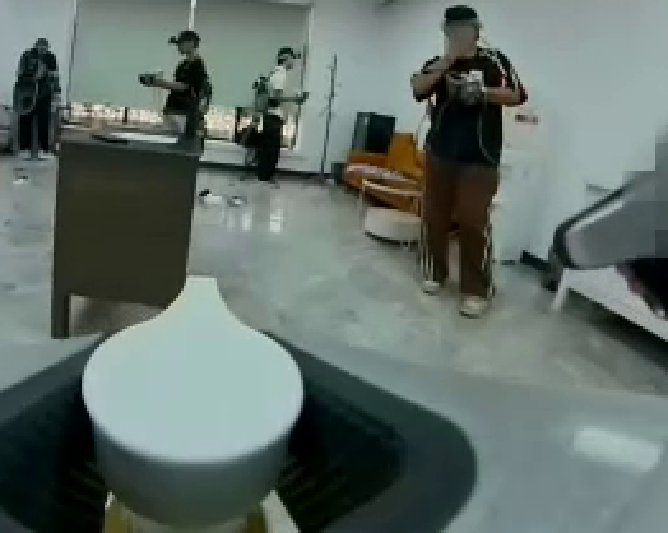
<question>Length of the straight line joining the spot at column 332, row 42 and the dark square cabinet at pixel column 126, row 228, in cm? Leave out the unit.</question>
<answer>466</answer>
<question>What's the depth to the dark square cabinet at pixel column 126, row 228, in cm? Leave out the unit.</question>
<answer>113</answer>
<question>I wonder if the spot at column 271, row 202 is further away from the camera than the spot at column 312, row 230. Reply YES or NO.</question>
<answer>YES</answer>
<question>Seen from the camera, which is farther off, the spot at column 146, row 108 or the spot at column 167, row 238?</question>
<answer>spot at column 146, row 108</answer>
